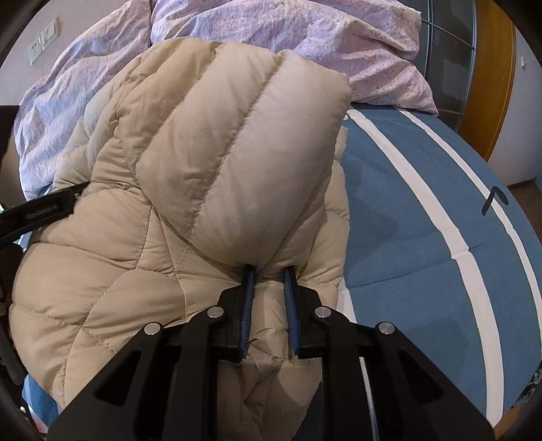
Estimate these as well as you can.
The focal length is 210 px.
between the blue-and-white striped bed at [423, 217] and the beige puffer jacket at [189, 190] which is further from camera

blue-and-white striped bed

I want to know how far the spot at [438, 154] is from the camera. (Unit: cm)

21.5

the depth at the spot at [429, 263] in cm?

12.8

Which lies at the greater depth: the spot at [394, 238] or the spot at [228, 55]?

spot at [394, 238]

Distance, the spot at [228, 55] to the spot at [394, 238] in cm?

17.0

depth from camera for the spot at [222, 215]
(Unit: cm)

9.0

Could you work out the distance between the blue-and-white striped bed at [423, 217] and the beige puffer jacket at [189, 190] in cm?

19.0

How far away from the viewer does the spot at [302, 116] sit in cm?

7.6

